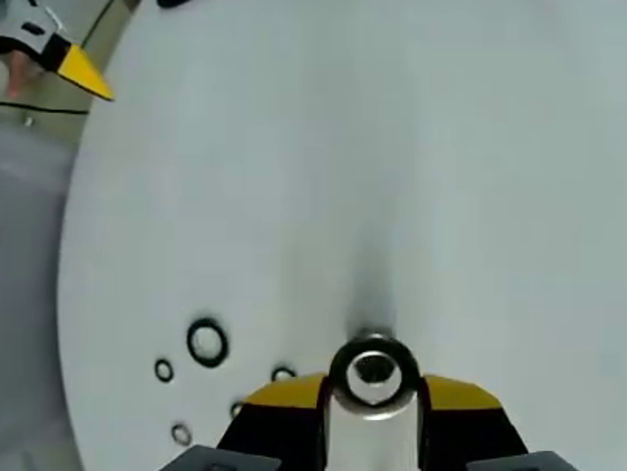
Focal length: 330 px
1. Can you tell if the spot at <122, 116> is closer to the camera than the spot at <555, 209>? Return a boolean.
False
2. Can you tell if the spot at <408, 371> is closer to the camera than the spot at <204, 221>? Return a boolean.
True
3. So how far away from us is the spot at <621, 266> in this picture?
17.3 centimetres.
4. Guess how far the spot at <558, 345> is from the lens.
17.2 centimetres.
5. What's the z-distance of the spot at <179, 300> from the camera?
22.1 centimetres.
